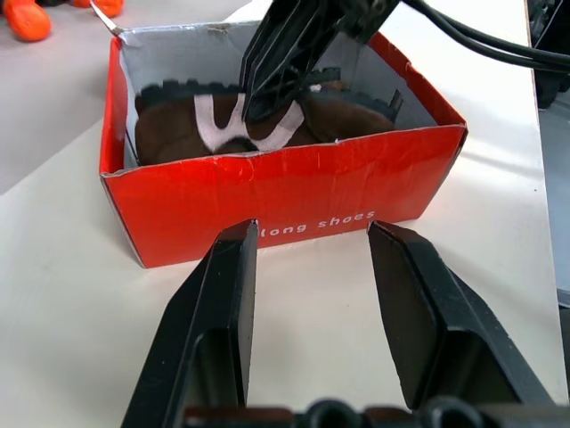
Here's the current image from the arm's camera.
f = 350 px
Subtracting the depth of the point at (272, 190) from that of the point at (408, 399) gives -9.5 cm.
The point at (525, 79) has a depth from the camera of 36.2 cm.
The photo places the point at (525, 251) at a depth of 21.9 cm.
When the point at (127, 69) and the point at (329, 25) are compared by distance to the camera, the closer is the point at (329, 25).
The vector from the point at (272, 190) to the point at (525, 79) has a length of 34.7 cm.
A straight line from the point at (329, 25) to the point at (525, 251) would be 18.0 cm long.
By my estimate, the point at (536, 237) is 22.6 cm from the camera.
